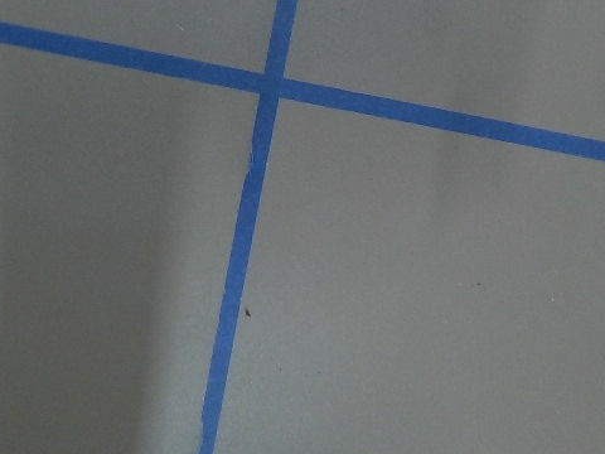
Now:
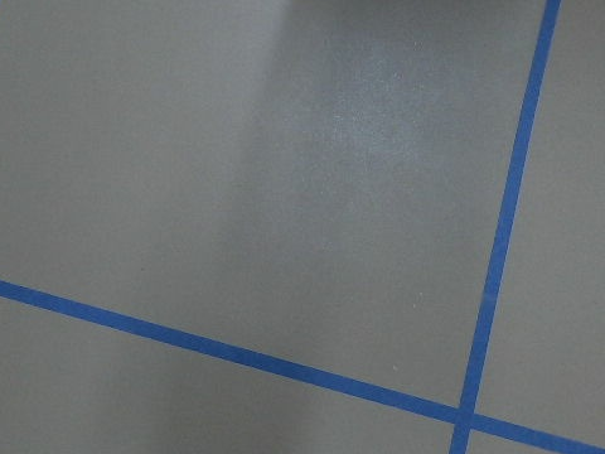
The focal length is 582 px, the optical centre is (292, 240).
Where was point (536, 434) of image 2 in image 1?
[359, 98]
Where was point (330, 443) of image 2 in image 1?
[109, 128]
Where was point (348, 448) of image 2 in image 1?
[131, 132]
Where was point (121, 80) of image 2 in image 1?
out of view
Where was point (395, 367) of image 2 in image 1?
[181, 28]
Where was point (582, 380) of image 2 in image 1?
[418, 27]
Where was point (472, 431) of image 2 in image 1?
[280, 101]
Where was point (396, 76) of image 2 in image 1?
out of view
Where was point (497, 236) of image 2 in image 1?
out of view
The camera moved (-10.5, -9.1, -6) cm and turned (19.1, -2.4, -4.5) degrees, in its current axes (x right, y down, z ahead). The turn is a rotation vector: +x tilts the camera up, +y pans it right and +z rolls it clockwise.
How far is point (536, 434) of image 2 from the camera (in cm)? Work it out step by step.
In image 1: (359, 98)
Lens distortion: small
Without the rotation = (359, 98) rotated by (-19.1, 2.4, 4.5) degrees = (385, 301)
Parallax in x = 385 - 536 = -151 px
Pixels from centre = 385 - 292 = 93 px
Depth = (focal length * move right - pixels from centre * move ahead) / parallax = (582 * (-10.5) - 93 * (-6)) / (-151) = (-6111 - (-558)) / (-151) = -5553 / (-151) = 36.8 cm
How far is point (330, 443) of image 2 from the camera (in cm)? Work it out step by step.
In image 1: (109, 128)
Lens distortion: small
Without the rotation = (109, 128) rotated by (-19.1, 2.4, 4.5) degrees = (139, 311)
Parallax in x = 139 - 330 = -191 px
Pixels from centre = 139 - 292 = -153 px
Depth = (focal length * move right - pixels from centre * move ahead) / parallax = (582 * (-10.5) - (-153) * (-6)) / (-191) = (-6111 - 918) / (-191) = -7029 / (-191) = 36.8 cm
